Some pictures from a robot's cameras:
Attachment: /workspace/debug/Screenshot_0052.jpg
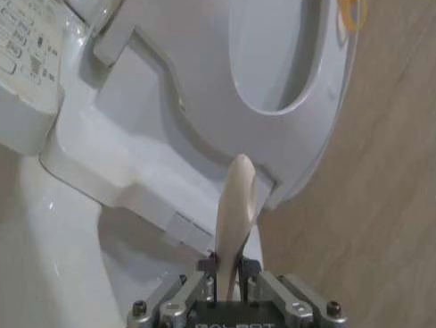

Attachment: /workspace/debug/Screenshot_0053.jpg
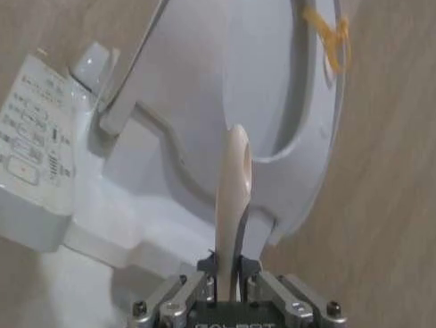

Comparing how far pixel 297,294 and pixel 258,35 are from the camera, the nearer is pixel 297,294.
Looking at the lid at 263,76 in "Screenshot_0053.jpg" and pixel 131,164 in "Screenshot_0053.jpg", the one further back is the lid at 263,76 in "Screenshot_0053.jpg".
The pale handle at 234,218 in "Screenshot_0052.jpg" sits 17 centimeters from the camera.
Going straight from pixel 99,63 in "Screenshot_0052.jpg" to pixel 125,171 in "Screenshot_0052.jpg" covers 11 centimeters.
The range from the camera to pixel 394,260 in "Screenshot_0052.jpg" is 63 centimeters.
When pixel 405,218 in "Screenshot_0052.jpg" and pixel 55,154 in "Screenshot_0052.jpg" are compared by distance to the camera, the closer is pixel 55,154 in "Screenshot_0052.jpg".
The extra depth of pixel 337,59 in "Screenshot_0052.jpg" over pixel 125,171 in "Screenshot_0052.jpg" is 13 centimeters.
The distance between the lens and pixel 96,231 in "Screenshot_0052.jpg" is 30 centimeters.
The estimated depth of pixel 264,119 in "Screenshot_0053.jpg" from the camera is 52 centimeters.
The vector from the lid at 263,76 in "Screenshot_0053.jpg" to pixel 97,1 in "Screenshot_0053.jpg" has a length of 37 centimeters.
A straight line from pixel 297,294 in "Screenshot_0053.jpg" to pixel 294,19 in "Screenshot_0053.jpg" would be 48 centimeters long.
